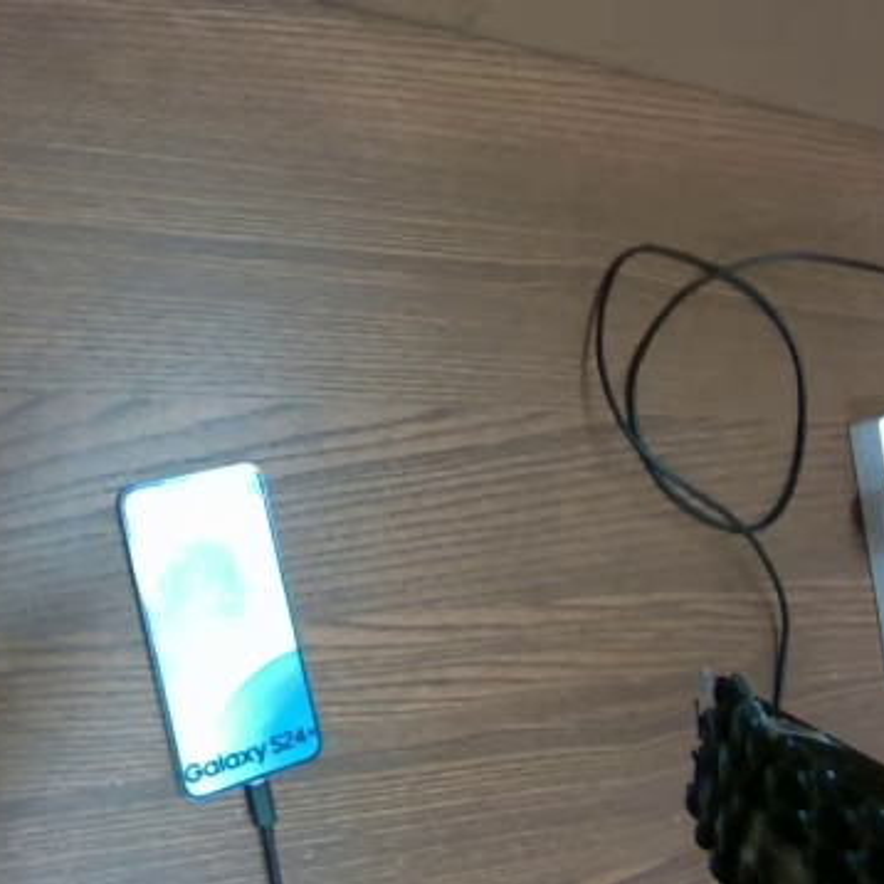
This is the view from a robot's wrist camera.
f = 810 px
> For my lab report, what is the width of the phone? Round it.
about 8 cm
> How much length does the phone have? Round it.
about 16 cm
